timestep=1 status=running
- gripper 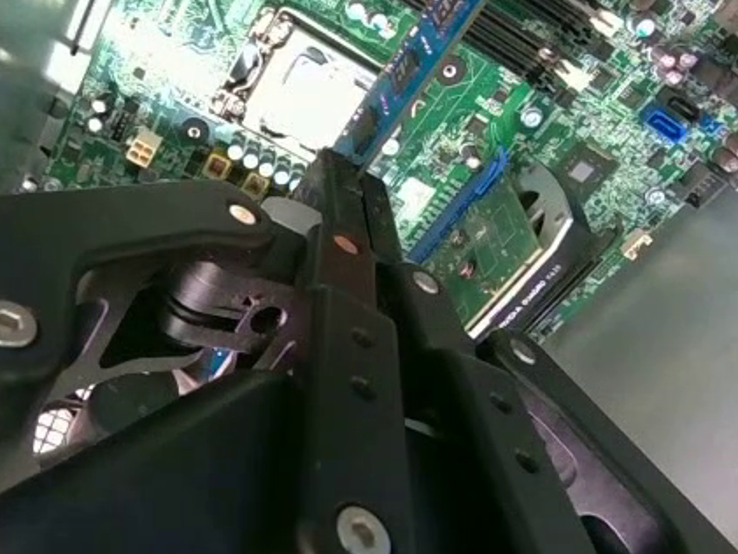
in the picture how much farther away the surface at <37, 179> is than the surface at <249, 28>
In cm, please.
approx. 4.0 cm
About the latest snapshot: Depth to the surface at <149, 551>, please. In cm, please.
approx. 6.1 cm
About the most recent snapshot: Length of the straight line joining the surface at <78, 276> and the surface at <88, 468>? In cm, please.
approx. 2.7 cm
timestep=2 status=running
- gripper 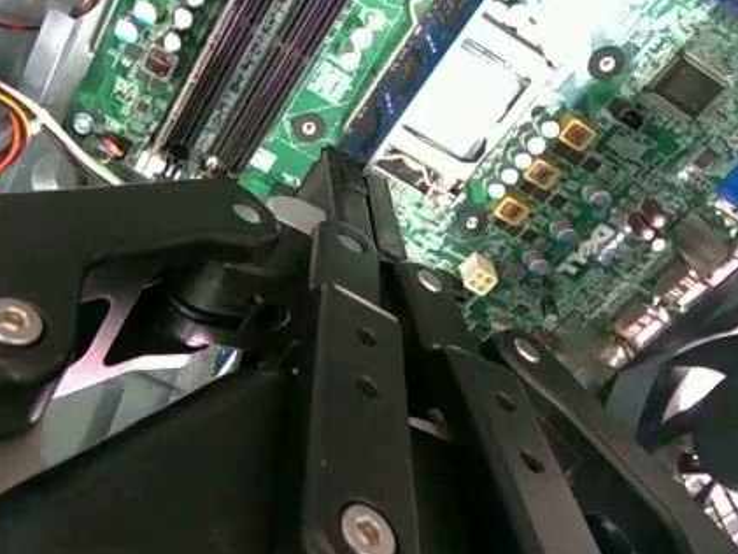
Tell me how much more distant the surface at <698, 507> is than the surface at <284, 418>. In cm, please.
approx. 2.3 cm
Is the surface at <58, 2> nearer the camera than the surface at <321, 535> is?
no
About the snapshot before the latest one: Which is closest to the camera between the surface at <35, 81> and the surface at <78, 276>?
the surface at <78, 276>
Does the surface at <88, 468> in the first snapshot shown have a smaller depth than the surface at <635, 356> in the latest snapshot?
yes
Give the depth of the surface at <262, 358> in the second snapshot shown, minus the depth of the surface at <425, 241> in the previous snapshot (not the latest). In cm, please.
-19.9 cm
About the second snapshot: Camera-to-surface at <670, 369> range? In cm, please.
approx. 25.0 cm
